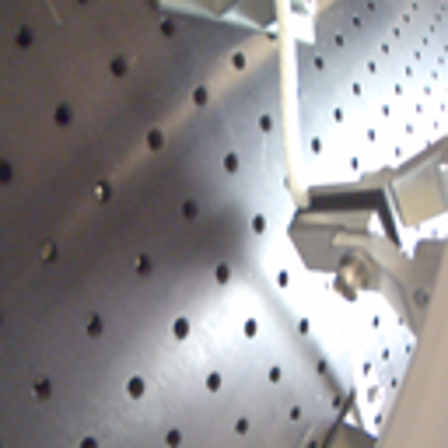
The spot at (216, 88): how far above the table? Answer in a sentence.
Relative to the table, the height of the spot at (216, 88) is 0.0 cm.
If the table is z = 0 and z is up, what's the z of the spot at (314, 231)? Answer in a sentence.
The spot at (314, 231) is 4.2 cm above the table.
